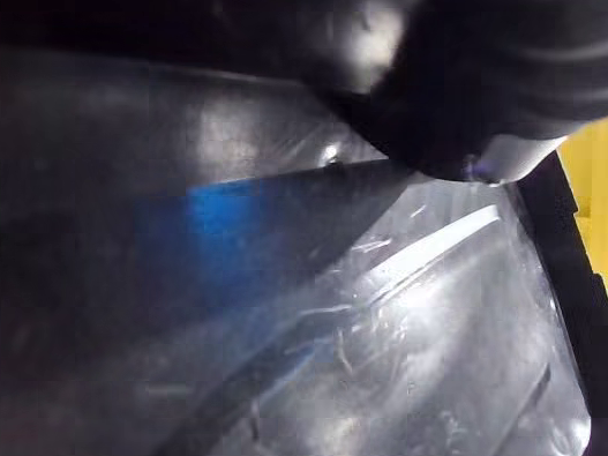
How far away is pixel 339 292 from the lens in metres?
0.106

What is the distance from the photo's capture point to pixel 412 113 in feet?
0.300

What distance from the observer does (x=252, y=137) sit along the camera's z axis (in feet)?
0.267

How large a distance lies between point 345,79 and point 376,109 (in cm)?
1.4

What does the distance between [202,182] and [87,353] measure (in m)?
0.035

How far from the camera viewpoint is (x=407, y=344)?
4.02 inches

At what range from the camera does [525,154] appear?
8.3cm

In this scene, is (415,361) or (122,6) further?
(415,361)

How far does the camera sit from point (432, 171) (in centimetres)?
10.7

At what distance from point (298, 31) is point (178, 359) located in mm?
65

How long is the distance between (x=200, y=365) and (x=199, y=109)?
0.050 meters

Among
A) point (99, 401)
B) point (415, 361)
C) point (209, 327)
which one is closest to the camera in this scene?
point (99, 401)

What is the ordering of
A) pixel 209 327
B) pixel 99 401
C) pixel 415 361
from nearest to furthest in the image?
pixel 99 401 < pixel 209 327 < pixel 415 361

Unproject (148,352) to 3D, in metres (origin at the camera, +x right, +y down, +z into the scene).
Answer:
(-0.027, 0.022, 0.063)

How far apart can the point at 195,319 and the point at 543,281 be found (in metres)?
0.175

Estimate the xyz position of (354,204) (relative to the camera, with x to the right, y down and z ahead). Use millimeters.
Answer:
(16, -7, 113)

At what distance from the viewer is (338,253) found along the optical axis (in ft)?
0.369

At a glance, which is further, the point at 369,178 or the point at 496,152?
the point at 369,178

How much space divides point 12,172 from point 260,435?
2.53 inches

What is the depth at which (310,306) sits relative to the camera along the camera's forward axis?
0.327 feet

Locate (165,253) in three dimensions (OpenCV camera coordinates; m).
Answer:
(-0.025, 0.005, 0.065)

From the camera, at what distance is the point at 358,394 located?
0.299 ft

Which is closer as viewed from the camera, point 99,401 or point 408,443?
point 99,401
